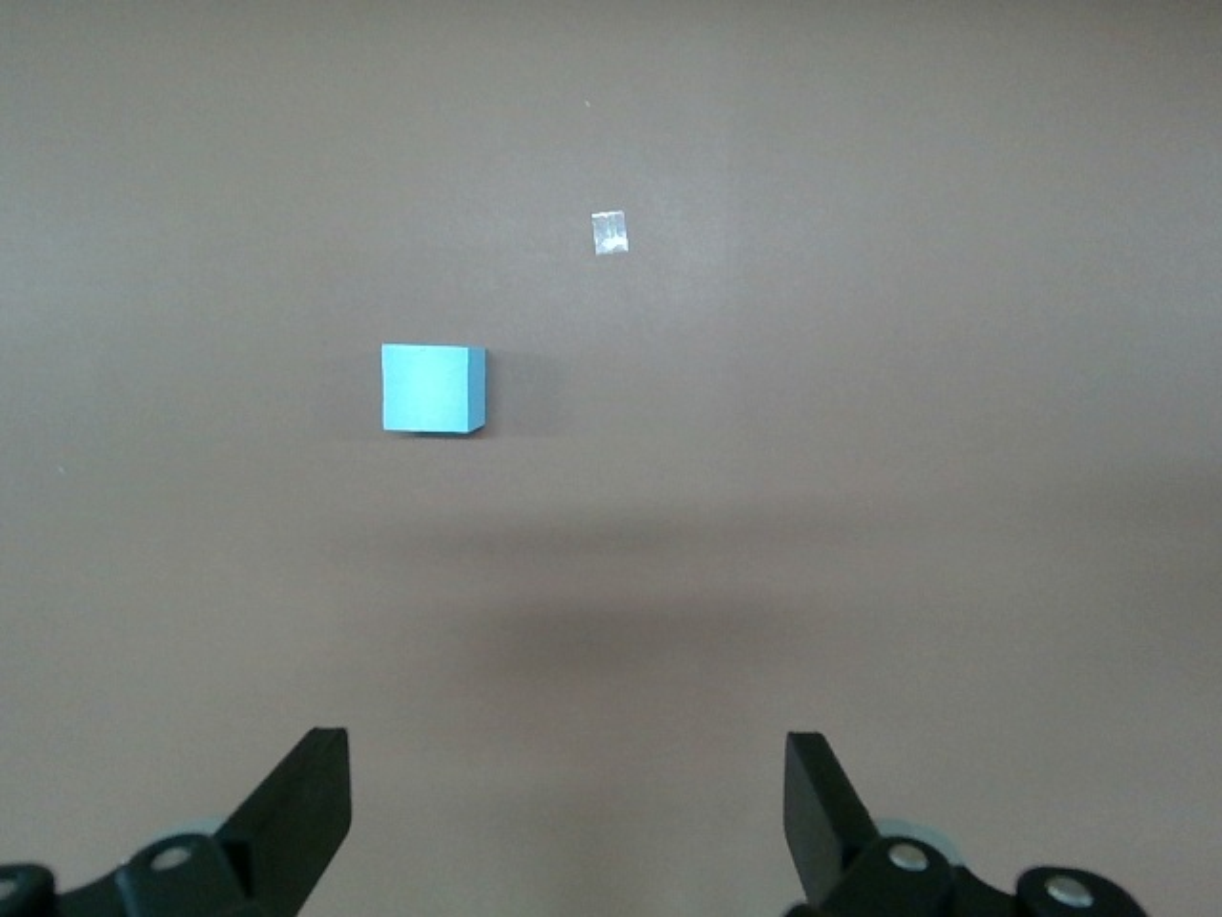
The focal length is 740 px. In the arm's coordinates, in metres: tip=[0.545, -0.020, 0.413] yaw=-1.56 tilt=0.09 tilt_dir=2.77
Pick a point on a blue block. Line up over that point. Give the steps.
Blue block: pixel (434, 383)
Where the gripper would land: (621, 455)
Error right in the image ≈ -0.131 m
Error up in the image ≈ 0.061 m
Image right, in the arm's axes = (cos(yaw), sin(yaw)) = (cos(-1.56), sin(-1.56)) = (0.011, -1.000)
Image up, in the arm's axes = (-sin(yaw), cos(yaw)) = (1.000, 0.011)
Move = error right × image right + error up × image up = -0.131 × (0.011, -1.000) + 0.061 × (1.000, 0.011) = (0.060, 0.132) m
Goal = tip + move = (0.545, -0.020) + (0.060, 0.132) = (0.605, 0.112) m
Length of the move = √(0.060² + 0.132²) = 0.145 m
Lined up to begin with (within 0.02 m)? 0.145 ≥ 0.02, so no
